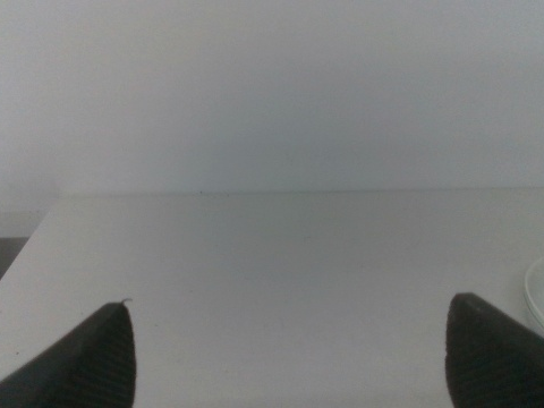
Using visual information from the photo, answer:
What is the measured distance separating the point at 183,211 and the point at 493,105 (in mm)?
404

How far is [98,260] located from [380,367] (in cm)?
29.3

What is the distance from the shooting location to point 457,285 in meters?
0.472

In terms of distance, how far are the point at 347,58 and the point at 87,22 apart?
291 mm

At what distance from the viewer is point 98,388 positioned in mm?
98

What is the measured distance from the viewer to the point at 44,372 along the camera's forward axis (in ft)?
0.283

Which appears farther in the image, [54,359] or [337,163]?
[337,163]

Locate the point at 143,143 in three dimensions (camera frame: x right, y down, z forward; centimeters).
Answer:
(-15.7, -7.4, 62.7)

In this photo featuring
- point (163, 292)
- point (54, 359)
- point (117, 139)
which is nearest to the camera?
point (54, 359)

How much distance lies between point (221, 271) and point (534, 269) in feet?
0.961

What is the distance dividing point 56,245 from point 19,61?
0.211 m

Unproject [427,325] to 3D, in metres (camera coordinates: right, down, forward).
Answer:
(0.126, 0.099, 0.417)

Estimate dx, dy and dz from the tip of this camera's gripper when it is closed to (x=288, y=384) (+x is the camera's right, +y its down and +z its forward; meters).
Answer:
(0.007, 0.095, 0.241)

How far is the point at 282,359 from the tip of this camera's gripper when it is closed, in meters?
0.276

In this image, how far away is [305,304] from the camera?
44.4 centimetres

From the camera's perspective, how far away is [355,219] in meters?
0.593

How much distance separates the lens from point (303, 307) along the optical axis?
0.439 metres

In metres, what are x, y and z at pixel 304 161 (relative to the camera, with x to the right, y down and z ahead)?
(0.041, -0.054, 0.653)

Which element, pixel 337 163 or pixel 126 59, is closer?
pixel 126 59

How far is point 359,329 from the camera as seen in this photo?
0.414 metres

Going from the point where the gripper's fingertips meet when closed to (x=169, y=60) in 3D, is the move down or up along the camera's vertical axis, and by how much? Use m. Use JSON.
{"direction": "up", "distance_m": 0.194}

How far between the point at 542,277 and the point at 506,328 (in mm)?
435

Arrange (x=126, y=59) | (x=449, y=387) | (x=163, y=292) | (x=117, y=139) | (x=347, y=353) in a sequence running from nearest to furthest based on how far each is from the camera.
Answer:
(x=449, y=387) → (x=347, y=353) → (x=163, y=292) → (x=126, y=59) → (x=117, y=139)

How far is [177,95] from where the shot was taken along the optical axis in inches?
23.77

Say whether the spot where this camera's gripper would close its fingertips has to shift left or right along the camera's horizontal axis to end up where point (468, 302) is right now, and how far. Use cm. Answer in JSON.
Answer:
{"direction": "right", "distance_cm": 3.8}

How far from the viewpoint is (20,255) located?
519 millimetres

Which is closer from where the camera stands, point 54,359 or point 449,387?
point 54,359
